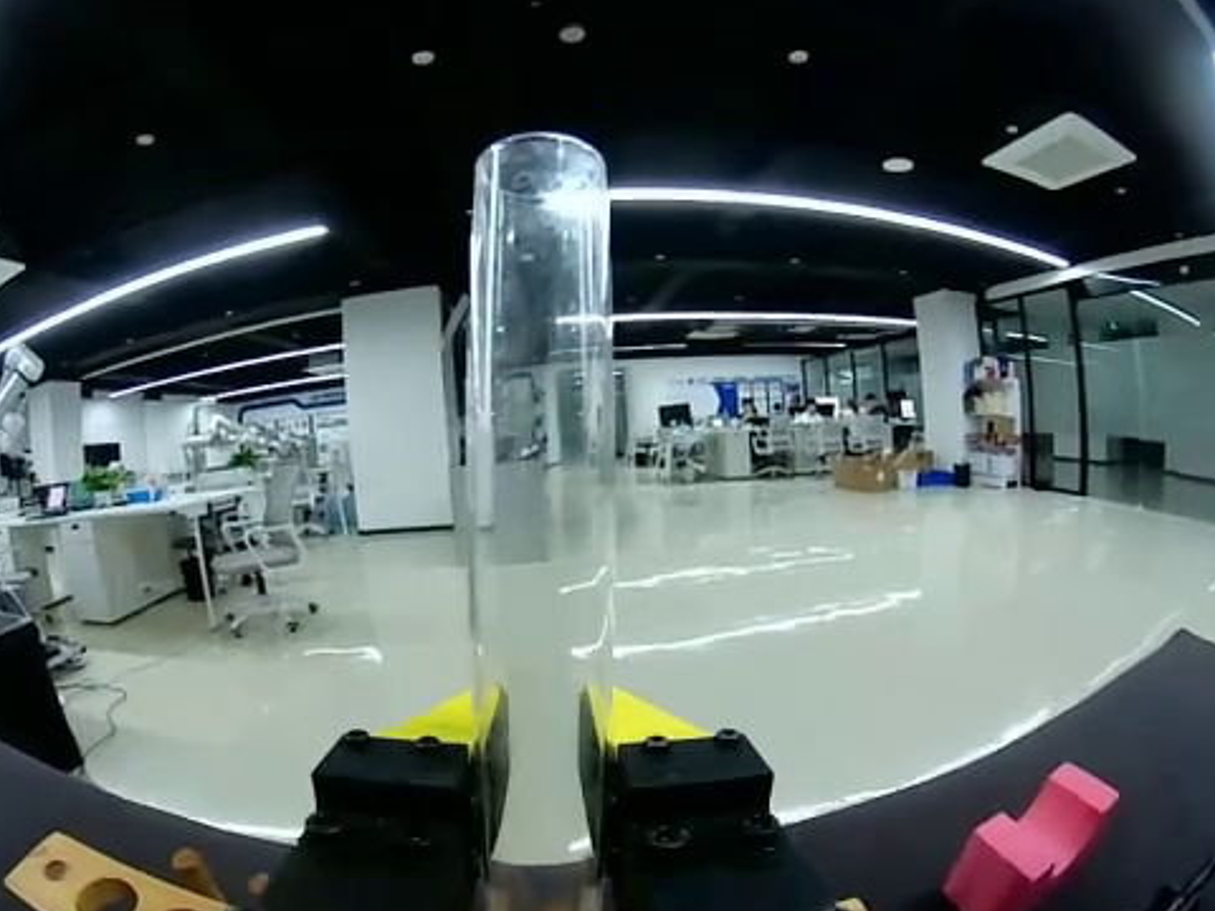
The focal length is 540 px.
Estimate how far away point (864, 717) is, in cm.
146.3
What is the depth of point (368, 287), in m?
4.52
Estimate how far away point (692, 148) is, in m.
2.97
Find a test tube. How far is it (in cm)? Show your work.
Location: (537, 418)
Opposite edges: (472, 590), (611, 590)
Span in pixels = 611 - 472 = 139 px
True span ≈ 2.3 cm
Depth = focal length × true span / span in pixels = 540 × 2.3 / 139 = 8.9 cm
